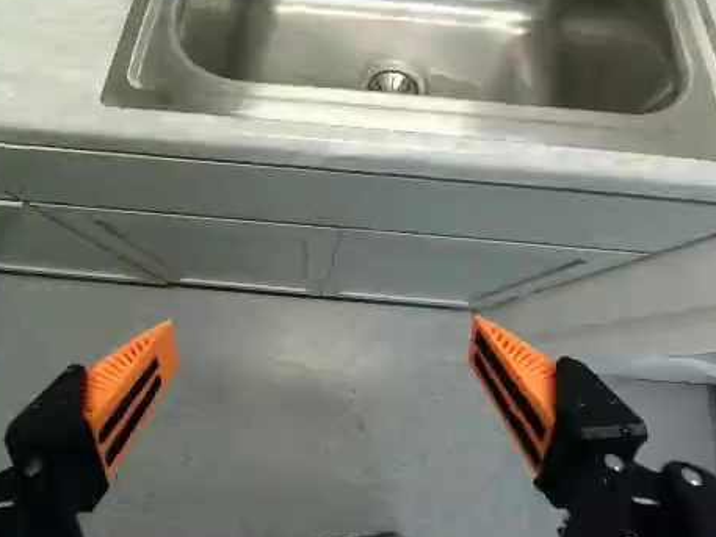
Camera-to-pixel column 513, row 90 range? 24.5 inches
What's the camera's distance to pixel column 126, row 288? 42.2 inches
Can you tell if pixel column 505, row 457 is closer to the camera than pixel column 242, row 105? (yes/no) no
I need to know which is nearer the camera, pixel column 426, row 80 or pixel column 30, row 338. pixel column 426, row 80
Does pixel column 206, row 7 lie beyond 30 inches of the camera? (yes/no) no
